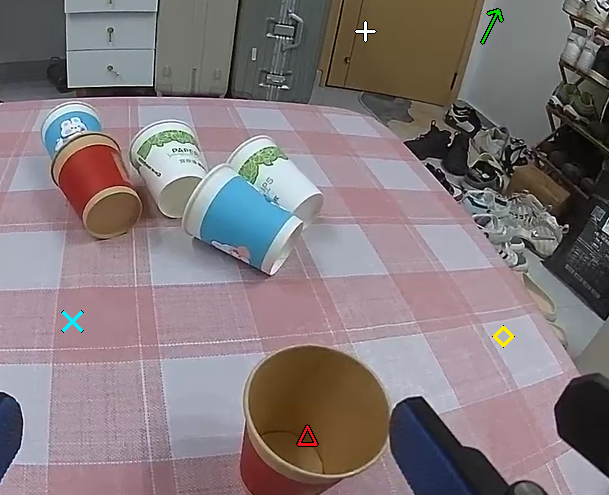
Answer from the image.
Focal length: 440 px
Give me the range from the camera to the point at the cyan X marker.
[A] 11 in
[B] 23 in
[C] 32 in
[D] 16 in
[A]
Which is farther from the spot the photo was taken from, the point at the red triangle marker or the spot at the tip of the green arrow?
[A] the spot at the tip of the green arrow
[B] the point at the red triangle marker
[A]
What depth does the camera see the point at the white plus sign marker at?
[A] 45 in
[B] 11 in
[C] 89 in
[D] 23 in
[C]
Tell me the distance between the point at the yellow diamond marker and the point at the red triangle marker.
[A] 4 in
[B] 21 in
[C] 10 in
[C]
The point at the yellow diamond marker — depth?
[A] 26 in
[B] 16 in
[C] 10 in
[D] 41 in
[B]
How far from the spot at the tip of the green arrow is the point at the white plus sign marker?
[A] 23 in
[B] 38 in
[B]
